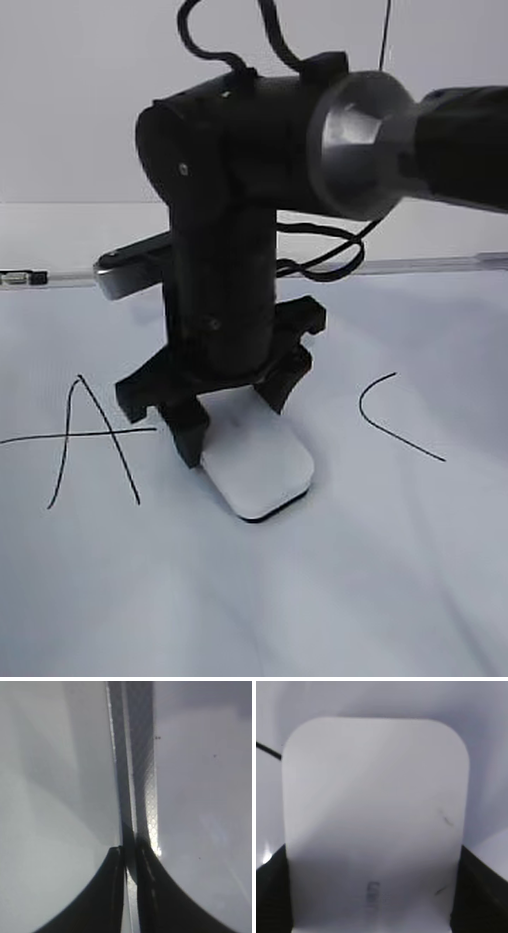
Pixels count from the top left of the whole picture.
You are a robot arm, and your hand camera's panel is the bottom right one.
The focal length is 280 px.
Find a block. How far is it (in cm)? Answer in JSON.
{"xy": [373, 827], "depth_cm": 9.6}
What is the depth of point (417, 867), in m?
0.10
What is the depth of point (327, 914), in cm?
10.4
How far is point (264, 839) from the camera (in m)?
0.14
